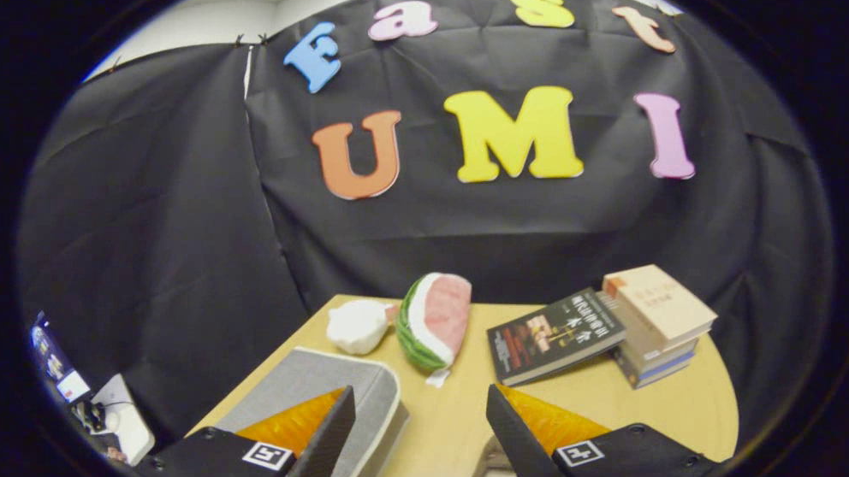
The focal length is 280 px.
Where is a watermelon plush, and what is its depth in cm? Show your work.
Position in the image: (433, 315)
Endpoints: (399, 312), (465, 328)
Apparent span = sqrt((465 - 399)^2 + (328 - 312)^2) = 68 px
Physical span ≈ 14.1 cm
Depth = focal length * physical span / apparent span = 280 * 14.1 / 68 = 58.1 cm
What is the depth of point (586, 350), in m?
0.42
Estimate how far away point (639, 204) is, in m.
0.59
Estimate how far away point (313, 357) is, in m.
0.40
